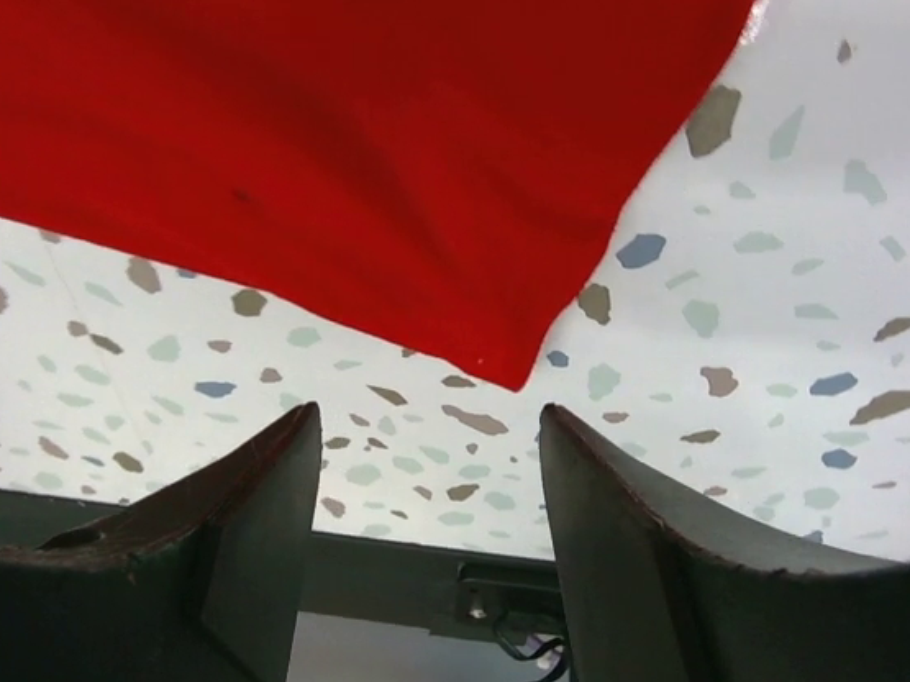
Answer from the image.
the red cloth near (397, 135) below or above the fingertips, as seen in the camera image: above
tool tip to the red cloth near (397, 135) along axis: 8.0 centimetres
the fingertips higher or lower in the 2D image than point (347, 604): higher
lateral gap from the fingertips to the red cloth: left by 0.9 centimetres
